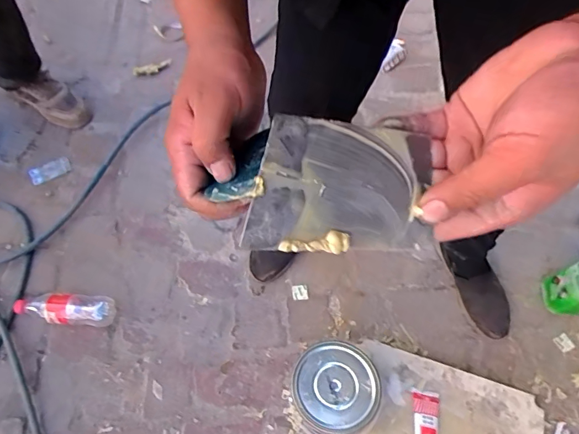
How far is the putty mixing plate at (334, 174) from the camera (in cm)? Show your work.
Opposite edges: (259, 176), (431, 176)
True size ~ 10.0 cm
Size in the image = 431 - 259 = 172 px
Focal length ~ 430 px
Distance = focal length * true size / size in the image = 430 * 10.0 / 172 = 25.0 cm
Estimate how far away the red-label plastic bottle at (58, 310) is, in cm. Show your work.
Opposite edges: (13, 306), (116, 312)
True size ~ 22.7 cm
Size in the image = sqrt((116 - 13)**2 + (312 - 306)**2) = 103 px
Distance = focal length * true size / size in the image = 430 * 22.7 / 103 = 94.8 cm
